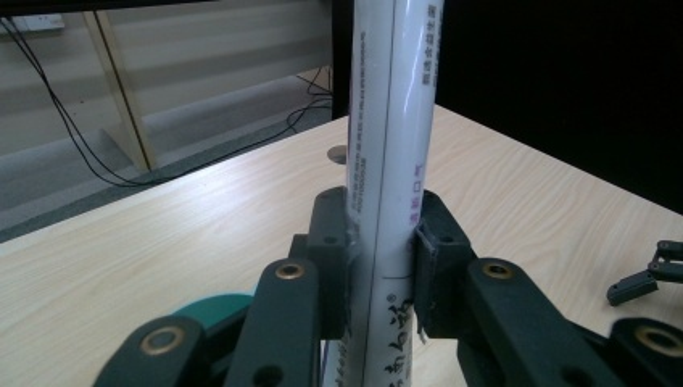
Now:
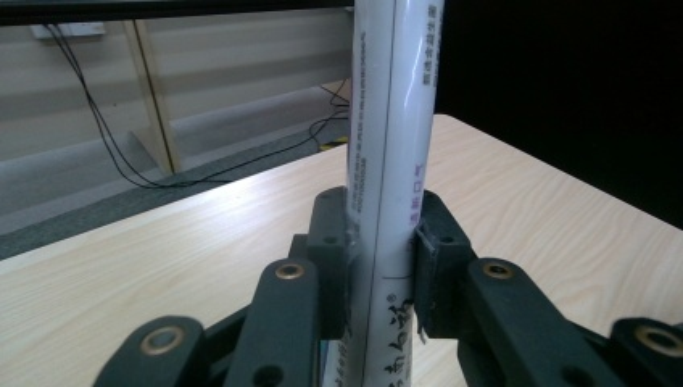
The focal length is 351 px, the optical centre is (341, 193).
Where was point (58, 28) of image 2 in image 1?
[13, 22]
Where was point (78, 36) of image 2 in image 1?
[35, 30]
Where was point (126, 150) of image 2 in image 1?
[98, 149]
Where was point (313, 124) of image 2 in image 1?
[290, 115]
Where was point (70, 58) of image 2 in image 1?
[28, 55]
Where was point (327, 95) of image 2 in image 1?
[304, 84]
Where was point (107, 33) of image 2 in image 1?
[66, 26]
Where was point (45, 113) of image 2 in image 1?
[7, 113]
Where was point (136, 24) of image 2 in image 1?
[97, 17]
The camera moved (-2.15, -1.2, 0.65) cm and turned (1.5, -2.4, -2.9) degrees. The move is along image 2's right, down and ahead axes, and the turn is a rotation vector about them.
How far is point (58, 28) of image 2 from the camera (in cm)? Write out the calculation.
In image 1: (13, 22)
Lens distortion: small
With the camera's turn undone = (13, 22) rotated by (-1.5, 2.4, 2.9) degrees = (52, 24)
Parallax in x = 52 - 58 = -6 px, too small to triangulate
Estimated depth ≈ 101.4 cm
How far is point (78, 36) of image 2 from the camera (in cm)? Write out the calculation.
In image 1: (35, 30)
Lens distortion: small
With the camera's turn undone = (35, 30) rotated by (-1.5, 2.4, 2.9) degrees = (71, 32)
Parallax in x = 71 - 78 = -7 px, too small to triangulate
Estimated depth ≈ 105.3 cm
